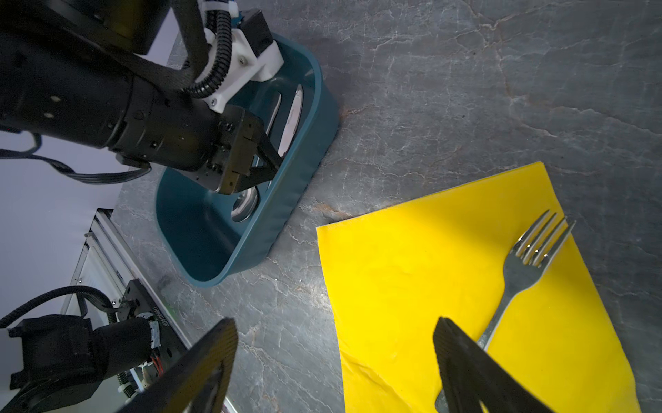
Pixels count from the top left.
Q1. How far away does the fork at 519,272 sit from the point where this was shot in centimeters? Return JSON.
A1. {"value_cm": 17.2}

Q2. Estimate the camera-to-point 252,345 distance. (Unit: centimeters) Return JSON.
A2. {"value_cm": 27.7}

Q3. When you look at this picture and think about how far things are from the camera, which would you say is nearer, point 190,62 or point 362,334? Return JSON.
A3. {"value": "point 190,62"}

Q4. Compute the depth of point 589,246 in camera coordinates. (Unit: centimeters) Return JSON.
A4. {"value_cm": 15.9}

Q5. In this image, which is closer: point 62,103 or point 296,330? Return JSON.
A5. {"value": "point 62,103"}

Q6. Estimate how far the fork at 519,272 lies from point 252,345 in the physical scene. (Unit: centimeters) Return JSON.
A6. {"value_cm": 28.0}

